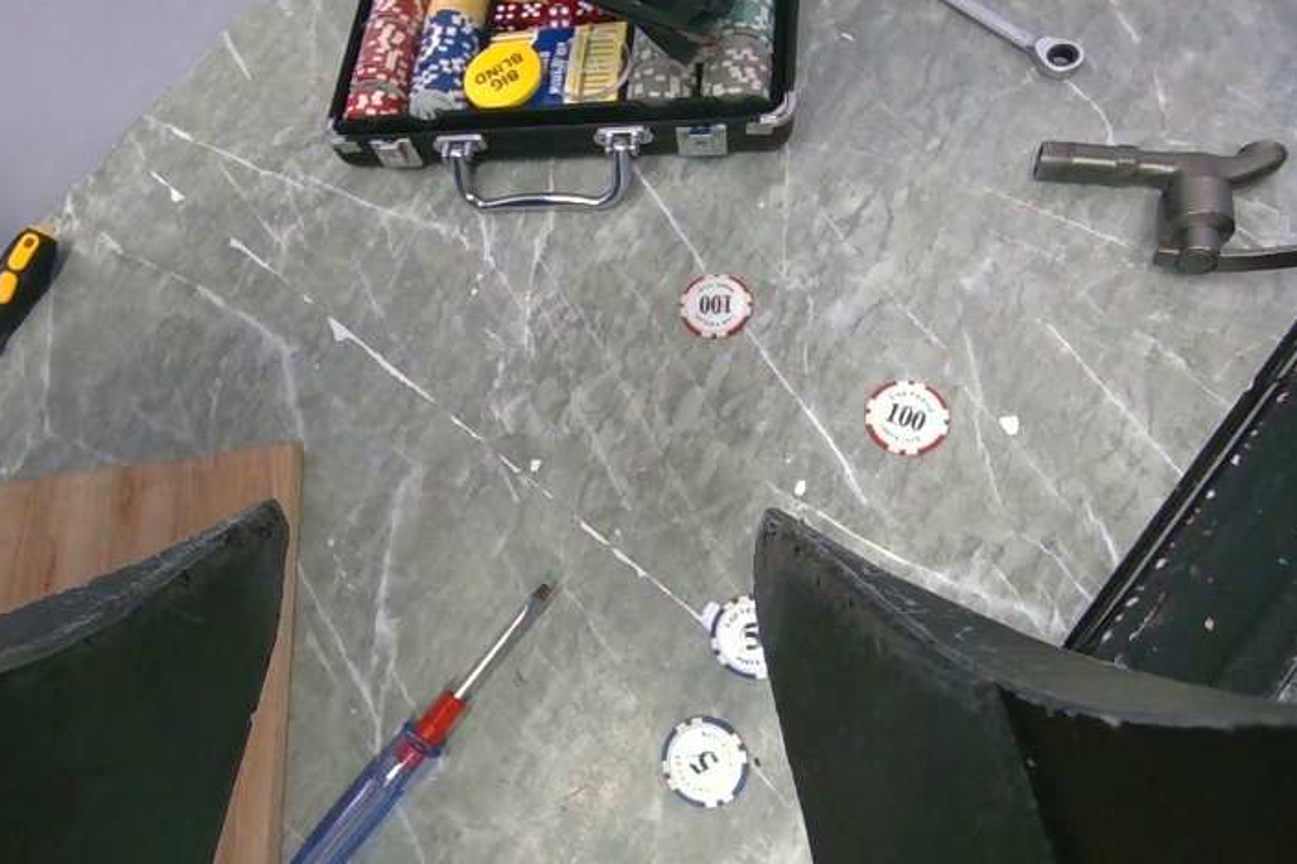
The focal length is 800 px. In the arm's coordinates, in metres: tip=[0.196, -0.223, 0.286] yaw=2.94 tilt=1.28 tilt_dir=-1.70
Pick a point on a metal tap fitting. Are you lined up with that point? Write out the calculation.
Metal tap fitting: at (1176, 183)
Where the gripper would land if lowered vertically: (663, 666)
Gap right in the image ~ 0.268 m
Gap up in the image ~ 0.224 m
Image right, in the arm's axes = (cos(yaw), sin(yaw)) = (cos(2.94), sin(2.94)) = (-0.980, 0.200)
Image up, in the arm's axes = (-sin(yaw), cos(yaw)) = (-0.200, -0.980)
Move = gap right * image right + gap up * image up = 0.268 * (-0.980, 0.200) + 0.224 * (-0.200, -0.980) = (-0.307, -0.166) m
Target = tip + move = (0.196, -0.223) + (-0.307, -0.166) = (-0.111, -0.389) m
Distance to move = sqrt((-0.307)**2 + (-0.166)**2) = 0.349 m
Lined up (within 0.02 m)? 0.349 >= 0.02, so no
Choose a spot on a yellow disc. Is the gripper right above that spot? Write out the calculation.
Yellow disc: at (502, 70)
Where the gripper would land if lowered vertically: (663, 666)
Gap right in the image ~ -0.081 m
Gap up in the image ~ 0.355 m
Image right, in the arm's axes = (cos(yaw), sin(yaw)) = (cos(2.94), sin(2.94)) = (-0.980, 0.200)
Image up, in the arm's axes = (-sin(yaw), cos(yaw)) = (-0.200, -0.980)
Move = gap right * image right + gap up * image up = -0.081 * (-0.980, 0.200) + 0.355 * (-0.200, -0.980) = (0.008, -0.364) m
Target = tip + move = (0.196, -0.223) + (0.008, -0.364) = (0.204, -0.587) m
Distance to move = sqrt(0.008**2 + (-0.364)**2) = 0.364 m
Lined up (within 0.02 m)? 0.364 >= 0.02, so no
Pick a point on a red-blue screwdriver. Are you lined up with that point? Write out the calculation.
Red-blue screwdriver: at (428, 735)
Where the gripper would land if lowered vertically: (663, 666)
Gap right in the image ~ -0.117 m
Gap up in the image ~ -0.034 m
Image right, in the arm's axes = (cos(yaw), sin(yaw)) = (cos(2.94), sin(2.94)) = (-0.980, 0.200)
Image up, in the arm's axes = (-sin(yaw), cos(yaw)) = (-0.200, -0.980)
Move = gap right * image right + gap up * image up = -0.117 * (-0.980, 0.200) + (-0.034) * (-0.200, -0.980) = (0.121, 0.010) m
Target = tip + move = (0.196, -0.223) + (0.121, 0.010) = (0.317, -0.213) m
Distance to move = sqrt(0.121**2 + 0.010**2) = 0.121 m
Lined up (within 0.02 m)? 0.121 >= 0.02, so no
